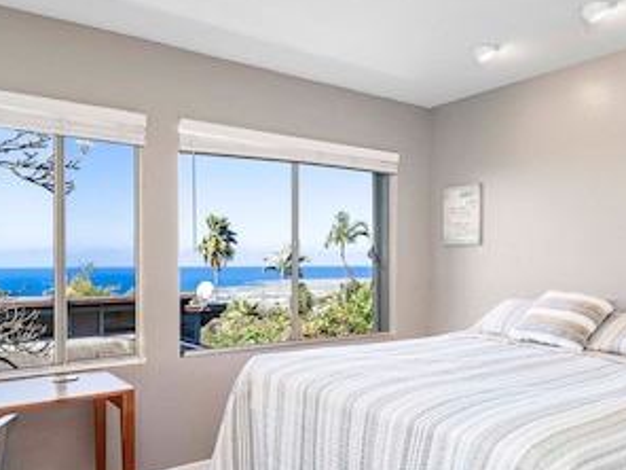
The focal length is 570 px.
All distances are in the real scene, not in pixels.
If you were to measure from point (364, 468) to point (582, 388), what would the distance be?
2.97 feet

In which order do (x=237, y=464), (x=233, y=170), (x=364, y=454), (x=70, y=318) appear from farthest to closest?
1. (x=233, y=170)
2. (x=70, y=318)
3. (x=237, y=464)
4. (x=364, y=454)

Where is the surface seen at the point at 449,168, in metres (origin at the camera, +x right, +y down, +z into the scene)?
(1.14, -0.54, 4.59)

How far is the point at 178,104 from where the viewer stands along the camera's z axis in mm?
3597

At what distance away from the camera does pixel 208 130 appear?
366 centimetres

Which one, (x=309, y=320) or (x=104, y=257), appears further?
(x=309, y=320)

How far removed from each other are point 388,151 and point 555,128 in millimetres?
1297

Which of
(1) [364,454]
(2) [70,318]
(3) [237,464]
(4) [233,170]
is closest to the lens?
(1) [364,454]

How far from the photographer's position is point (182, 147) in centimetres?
358

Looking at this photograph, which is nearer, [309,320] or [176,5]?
[176,5]

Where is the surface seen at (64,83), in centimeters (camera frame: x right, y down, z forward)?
(-129, -79, 328)

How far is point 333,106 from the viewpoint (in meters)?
4.23

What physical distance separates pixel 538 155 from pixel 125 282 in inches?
110

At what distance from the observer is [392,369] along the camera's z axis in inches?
96.0

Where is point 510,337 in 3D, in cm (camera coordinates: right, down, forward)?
(120, 62, 325)

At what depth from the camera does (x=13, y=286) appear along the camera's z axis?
10.4 ft

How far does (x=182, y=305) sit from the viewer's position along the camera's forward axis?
11.9 ft

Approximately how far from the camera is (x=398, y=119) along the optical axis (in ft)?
15.1

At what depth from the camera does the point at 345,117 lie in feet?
14.1

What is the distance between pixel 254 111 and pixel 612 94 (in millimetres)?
2268

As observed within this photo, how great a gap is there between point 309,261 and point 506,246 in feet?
4.79

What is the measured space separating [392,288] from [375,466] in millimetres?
2716
